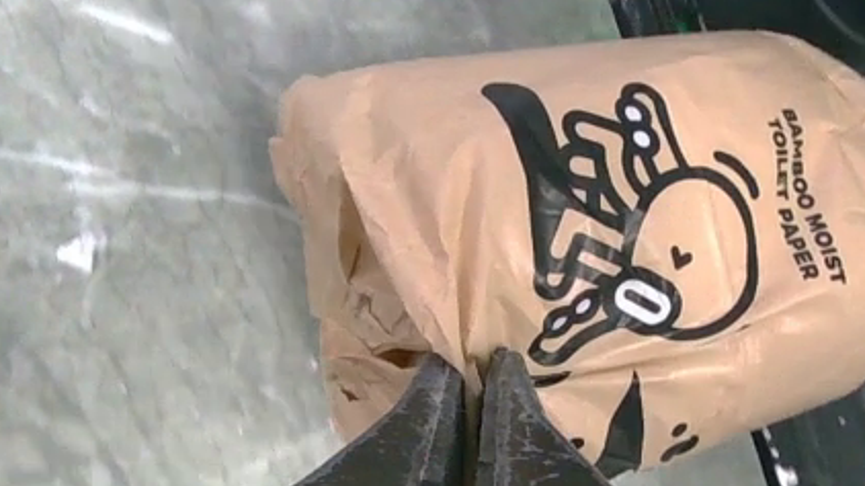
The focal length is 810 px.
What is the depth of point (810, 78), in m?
0.184
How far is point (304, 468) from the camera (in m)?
0.231
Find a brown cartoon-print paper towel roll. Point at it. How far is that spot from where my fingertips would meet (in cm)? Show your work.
Where the fingertips would meet: pixel (523, 375), depth ≈ 14.9 cm
Brown cartoon-print paper towel roll: pixel (679, 218), depth ≈ 15.9 cm
Ahead = object depth - fingertip depth = 15.9 - 14.9 = 1.0 cm
Right of the fingertips ≈ 3.1 cm
Down from the fingertips ≈ -3.0 cm
Distance = sqrt(ahead^2 + right^2 + down^2) = sqrt(1.0^2 + 3.1^2 + (-3.0)^2) = 4.4 cm
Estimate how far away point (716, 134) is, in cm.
16.7
